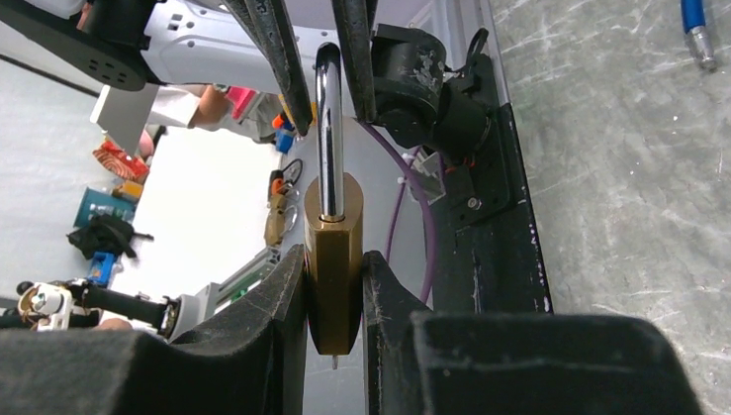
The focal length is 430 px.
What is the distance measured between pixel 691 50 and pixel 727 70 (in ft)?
0.097

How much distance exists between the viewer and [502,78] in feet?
1.501

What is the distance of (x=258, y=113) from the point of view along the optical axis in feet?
4.581

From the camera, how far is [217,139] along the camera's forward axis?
2228mm

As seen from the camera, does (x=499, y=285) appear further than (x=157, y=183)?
No

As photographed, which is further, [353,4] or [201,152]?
[201,152]

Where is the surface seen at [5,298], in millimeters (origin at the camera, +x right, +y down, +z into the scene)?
(-1808, 457, 2102)

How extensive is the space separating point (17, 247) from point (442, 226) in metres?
2.631

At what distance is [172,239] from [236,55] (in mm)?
1941

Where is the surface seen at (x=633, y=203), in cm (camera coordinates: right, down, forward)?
(18.7, -0.3, 30.1)

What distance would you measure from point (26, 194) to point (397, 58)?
9.079 feet

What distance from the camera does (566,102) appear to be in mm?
377

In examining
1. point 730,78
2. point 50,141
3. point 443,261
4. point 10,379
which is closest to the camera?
point 10,379

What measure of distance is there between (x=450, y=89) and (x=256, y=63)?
0.179 meters

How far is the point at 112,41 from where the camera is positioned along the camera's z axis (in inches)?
13.73

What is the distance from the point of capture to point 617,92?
1.113 feet

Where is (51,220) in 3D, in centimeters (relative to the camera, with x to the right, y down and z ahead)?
(-176.3, 7.2, 235.8)

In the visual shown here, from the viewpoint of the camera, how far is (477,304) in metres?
0.378

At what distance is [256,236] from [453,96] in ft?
2.848

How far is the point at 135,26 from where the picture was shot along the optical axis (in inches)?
14.03

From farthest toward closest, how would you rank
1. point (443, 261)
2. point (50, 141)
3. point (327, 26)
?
1. point (50, 141)
2. point (327, 26)
3. point (443, 261)

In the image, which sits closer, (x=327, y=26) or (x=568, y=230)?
(x=568, y=230)

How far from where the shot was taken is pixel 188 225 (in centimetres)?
200.5
